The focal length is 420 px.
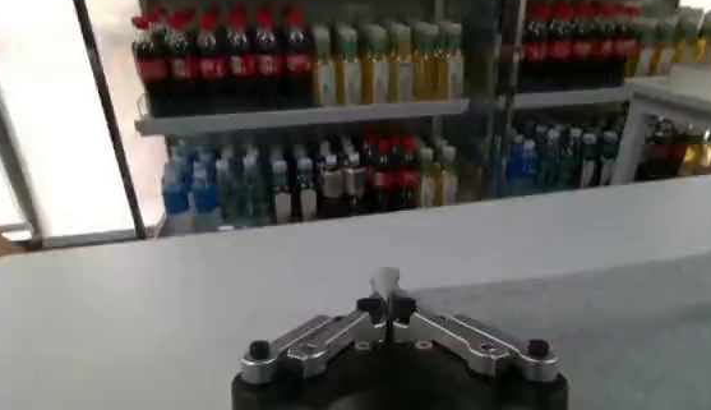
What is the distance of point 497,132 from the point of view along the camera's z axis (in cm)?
113.1

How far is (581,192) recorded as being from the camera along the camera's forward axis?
472 mm

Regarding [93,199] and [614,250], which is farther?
[93,199]

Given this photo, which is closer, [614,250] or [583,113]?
[614,250]

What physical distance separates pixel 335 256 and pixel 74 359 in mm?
198

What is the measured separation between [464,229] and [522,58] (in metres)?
0.970

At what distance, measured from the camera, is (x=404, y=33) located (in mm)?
1112

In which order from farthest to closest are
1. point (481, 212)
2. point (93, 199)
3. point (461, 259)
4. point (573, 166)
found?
point (93, 199) → point (573, 166) → point (481, 212) → point (461, 259)

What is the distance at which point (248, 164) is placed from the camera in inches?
45.39

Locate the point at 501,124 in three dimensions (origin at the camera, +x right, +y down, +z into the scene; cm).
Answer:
(38.7, -21.4, 111.2)

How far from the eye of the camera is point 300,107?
111.8 cm

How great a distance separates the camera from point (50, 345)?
0.280m

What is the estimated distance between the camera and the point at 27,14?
4.790ft

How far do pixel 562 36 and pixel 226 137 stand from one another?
1.042m

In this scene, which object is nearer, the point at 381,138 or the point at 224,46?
the point at 224,46

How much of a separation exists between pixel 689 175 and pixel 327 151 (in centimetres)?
125.0

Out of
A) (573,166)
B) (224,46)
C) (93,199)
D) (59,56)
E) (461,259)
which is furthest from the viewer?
(93,199)

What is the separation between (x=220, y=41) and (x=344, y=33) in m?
0.314

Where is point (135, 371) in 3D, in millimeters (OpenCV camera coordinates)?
(-135, 102, 260)

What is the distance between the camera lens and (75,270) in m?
0.358

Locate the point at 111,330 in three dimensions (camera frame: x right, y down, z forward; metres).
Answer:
(-0.169, 0.087, 0.293)

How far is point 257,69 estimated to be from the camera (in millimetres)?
1069

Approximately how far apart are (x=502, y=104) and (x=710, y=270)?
828mm
